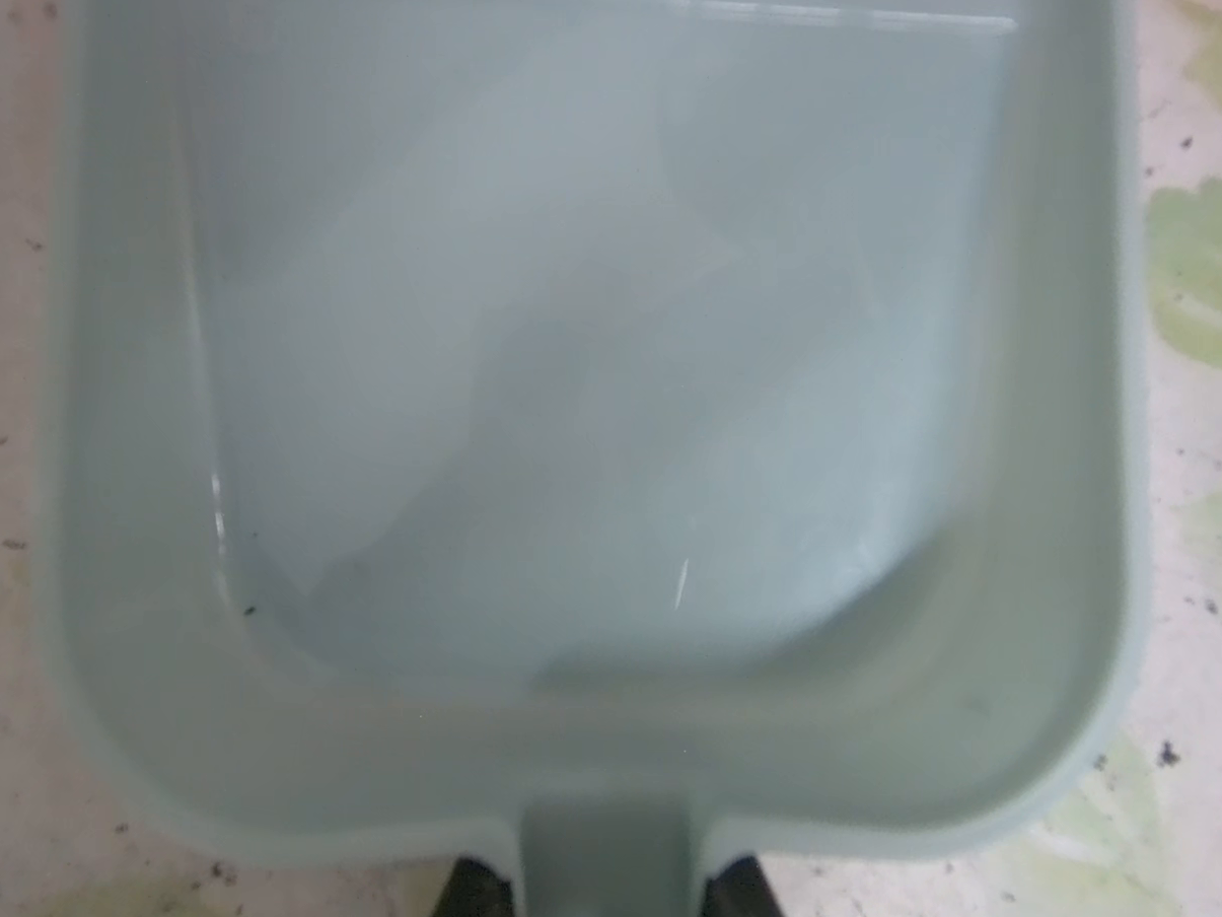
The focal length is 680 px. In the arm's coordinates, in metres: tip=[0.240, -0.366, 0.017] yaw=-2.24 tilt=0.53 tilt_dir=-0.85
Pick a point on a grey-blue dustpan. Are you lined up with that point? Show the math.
Grey-blue dustpan: pixel (605, 305)
Spot straight below the gripper: (598, 795)
Offset right in the picture ≈ 0.001 m
Offset up in the picture ≈ 0.066 m
Picture right, in the arm's axes = (cos(yaw), sin(yaw)) = (cos(-2.24), sin(-2.24)) = (-0.620, -0.784)
Picture up, in the arm's axes = (-sin(yaw), cos(yaw)) = (0.784, -0.620)
Move = offset right × picture right + offset up × picture up = 0.001 × (-0.620, -0.784) + 0.066 × (0.784, -0.620) = (0.051, -0.042) m
New position = tip + move = (0.240, -0.366) + (0.051, -0.042) = (0.291, -0.408) m
Distance to move = √(0.051² + (-0.042)²) = 0.066 m
Lined up (within 0.02 m)? 0.066 ≥ 0.02, so no
